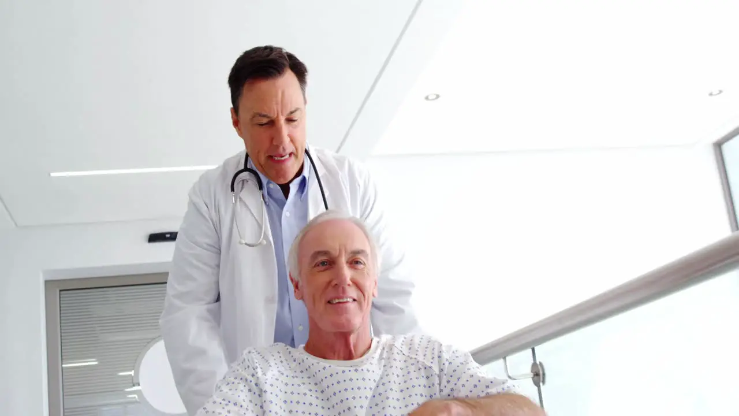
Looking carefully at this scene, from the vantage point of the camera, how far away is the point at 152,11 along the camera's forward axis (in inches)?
125

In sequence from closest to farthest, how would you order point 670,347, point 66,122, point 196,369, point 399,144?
point 670,347 < point 196,369 < point 66,122 < point 399,144

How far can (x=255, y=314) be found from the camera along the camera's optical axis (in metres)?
1.96

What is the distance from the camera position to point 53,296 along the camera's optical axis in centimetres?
563

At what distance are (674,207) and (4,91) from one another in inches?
196

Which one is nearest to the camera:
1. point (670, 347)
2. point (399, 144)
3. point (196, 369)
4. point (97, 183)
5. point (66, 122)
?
point (670, 347)

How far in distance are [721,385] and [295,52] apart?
104 inches

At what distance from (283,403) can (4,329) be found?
4.31 meters

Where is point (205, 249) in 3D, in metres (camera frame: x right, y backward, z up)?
(-0.40, -2.03, -0.10)

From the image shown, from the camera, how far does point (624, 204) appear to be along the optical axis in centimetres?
646

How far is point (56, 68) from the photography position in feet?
11.6

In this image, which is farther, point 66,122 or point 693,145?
point 693,145

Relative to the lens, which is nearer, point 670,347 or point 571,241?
point 670,347

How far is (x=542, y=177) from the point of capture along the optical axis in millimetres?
6289

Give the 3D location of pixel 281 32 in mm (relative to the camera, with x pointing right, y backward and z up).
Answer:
(-366, -3490, 730)

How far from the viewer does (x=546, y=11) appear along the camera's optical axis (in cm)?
423

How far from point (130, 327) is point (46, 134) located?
1958 millimetres

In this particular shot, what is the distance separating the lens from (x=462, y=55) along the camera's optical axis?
464 centimetres

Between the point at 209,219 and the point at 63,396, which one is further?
the point at 63,396

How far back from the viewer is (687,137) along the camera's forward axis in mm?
6531

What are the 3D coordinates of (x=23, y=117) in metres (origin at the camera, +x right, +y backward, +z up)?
(-1.61, -3.90, 0.42)

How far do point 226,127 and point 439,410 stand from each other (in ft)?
10.4

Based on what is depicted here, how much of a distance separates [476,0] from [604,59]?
126cm
